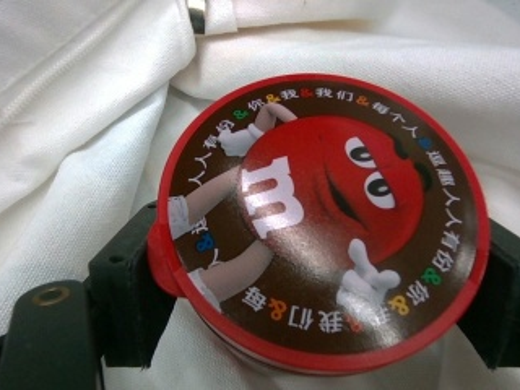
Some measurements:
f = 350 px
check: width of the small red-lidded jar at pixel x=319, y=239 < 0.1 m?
yes
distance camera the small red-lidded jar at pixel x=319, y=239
About 0.065 m from the camera.
